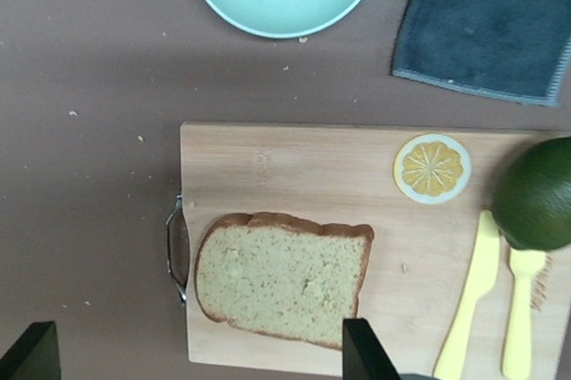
Relative to the hand, does the yellow knife at (468, 300) fall on the left or right?
Answer: right
How far is the yellow knife at (468, 300) beyond where the jaws currently end, along the gripper axis?
Answer: 0.230 m
